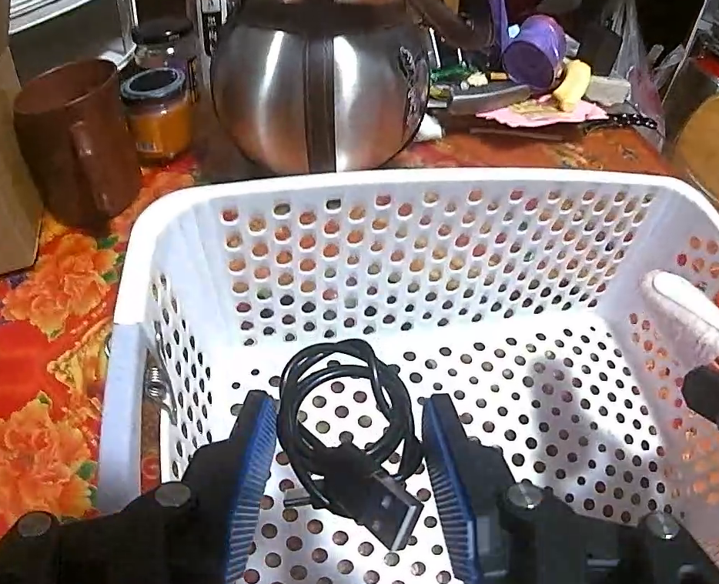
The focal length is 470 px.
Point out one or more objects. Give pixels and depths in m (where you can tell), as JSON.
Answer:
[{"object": "coiled black USB cable", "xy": [345, 420]}, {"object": "dark strap handle", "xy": [322, 51], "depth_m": 0.267}, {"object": "brown mug", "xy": [83, 143], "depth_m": 0.264}, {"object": "cloth roll", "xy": [691, 320], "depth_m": 0.164}, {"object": "white perforated plastic basket", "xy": [399, 197], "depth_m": 0.210}]

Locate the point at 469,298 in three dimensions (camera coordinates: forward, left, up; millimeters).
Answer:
(272, -64, -4)

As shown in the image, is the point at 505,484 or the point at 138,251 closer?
the point at 505,484

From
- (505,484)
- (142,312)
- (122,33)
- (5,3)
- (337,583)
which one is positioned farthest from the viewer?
(122,33)

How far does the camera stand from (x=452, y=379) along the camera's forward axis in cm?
27.0

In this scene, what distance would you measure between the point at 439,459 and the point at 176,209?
14.3 centimetres

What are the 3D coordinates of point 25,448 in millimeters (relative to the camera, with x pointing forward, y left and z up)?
(221, 200, -96)

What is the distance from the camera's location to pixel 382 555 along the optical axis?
205 millimetres

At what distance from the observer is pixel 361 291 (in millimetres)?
252

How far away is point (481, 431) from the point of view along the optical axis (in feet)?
0.821

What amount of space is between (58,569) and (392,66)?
0.305 metres

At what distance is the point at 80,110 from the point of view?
0.264 meters

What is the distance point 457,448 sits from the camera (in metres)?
0.090

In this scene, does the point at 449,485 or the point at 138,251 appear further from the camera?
the point at 138,251

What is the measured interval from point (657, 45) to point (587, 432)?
29.72 inches

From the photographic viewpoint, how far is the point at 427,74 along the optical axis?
1.040 feet

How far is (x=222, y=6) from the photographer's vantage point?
1.218 ft

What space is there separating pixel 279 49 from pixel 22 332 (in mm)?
260
